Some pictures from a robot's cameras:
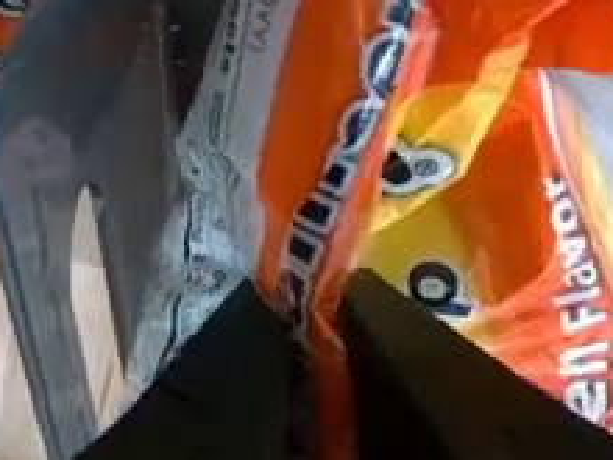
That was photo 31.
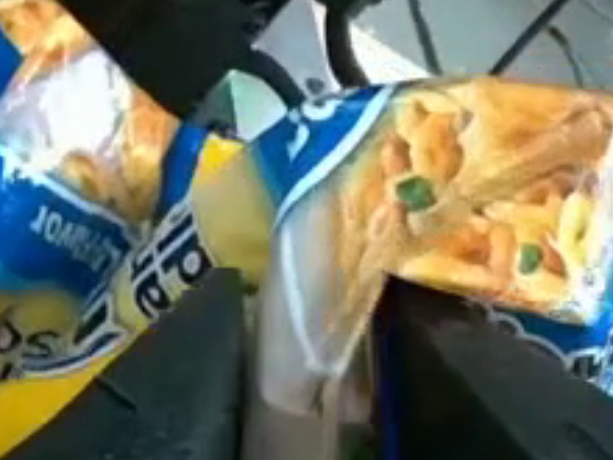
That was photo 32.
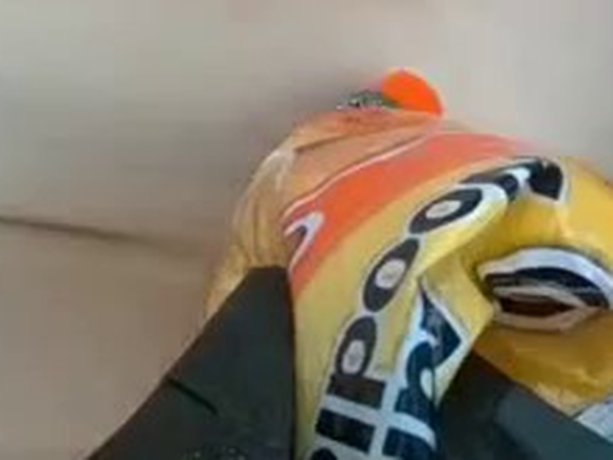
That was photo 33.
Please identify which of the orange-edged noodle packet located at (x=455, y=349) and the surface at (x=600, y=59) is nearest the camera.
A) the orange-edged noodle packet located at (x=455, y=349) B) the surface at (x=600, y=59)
A)
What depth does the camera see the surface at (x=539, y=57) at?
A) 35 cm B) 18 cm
B)
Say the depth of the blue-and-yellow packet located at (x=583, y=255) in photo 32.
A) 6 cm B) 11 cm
B)
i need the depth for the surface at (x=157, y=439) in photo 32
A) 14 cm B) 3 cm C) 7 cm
C)
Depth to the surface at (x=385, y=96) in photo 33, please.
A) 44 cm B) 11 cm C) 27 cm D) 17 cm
D)
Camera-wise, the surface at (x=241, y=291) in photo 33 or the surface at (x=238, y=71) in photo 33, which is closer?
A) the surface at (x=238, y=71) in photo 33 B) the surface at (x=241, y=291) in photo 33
B)
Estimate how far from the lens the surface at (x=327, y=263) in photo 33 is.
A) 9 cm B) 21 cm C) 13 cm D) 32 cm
A)
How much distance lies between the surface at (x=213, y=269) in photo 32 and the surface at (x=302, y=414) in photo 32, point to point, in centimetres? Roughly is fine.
2 cm
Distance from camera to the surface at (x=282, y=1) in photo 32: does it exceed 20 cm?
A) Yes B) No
A)
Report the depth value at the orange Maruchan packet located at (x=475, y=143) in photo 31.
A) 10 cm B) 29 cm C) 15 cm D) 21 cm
A)
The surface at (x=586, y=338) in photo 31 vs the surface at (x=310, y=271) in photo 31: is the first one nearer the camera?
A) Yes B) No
B)
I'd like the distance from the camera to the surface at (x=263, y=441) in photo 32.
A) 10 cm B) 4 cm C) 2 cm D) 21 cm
A)
